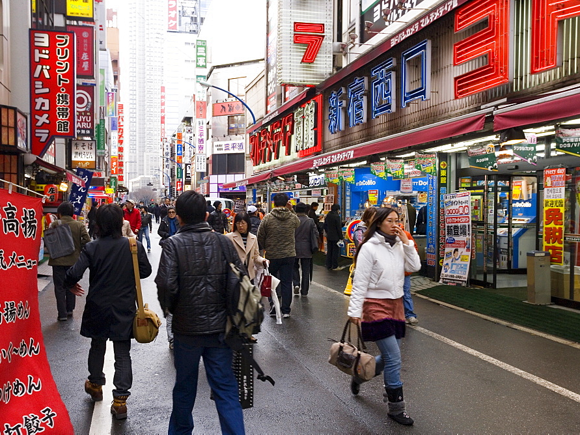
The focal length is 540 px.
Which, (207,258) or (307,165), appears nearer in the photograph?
(207,258)

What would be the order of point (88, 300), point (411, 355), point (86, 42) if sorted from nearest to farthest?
point (88, 300) → point (411, 355) → point (86, 42)

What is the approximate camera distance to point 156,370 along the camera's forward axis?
6069 mm

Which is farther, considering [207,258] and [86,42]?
[86,42]

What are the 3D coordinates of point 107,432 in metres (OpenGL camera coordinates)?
(-1.48, -1.74, -4.35)

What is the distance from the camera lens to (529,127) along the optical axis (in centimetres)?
812

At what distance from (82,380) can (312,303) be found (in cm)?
527

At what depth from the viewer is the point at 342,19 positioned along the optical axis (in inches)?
662

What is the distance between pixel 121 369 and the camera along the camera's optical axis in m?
4.78

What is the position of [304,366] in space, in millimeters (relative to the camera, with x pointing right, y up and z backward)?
(164, -1708, -6204)

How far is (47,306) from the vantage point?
9.93 meters

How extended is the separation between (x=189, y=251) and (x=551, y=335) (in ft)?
20.0

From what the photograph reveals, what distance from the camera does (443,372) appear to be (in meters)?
6.05

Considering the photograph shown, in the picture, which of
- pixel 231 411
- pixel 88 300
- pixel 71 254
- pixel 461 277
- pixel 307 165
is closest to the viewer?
pixel 231 411

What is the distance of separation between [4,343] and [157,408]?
5.55 feet

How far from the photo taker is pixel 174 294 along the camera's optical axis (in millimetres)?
3622

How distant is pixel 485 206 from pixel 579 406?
6.87m

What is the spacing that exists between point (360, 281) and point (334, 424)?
121 cm

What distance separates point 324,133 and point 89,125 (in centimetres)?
1070

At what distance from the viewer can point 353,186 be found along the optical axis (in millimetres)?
17582

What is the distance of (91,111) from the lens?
2381 centimetres

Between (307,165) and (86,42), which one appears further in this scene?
(86,42)

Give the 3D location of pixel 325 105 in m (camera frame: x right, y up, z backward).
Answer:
(1.21, 3.77, -18.23)
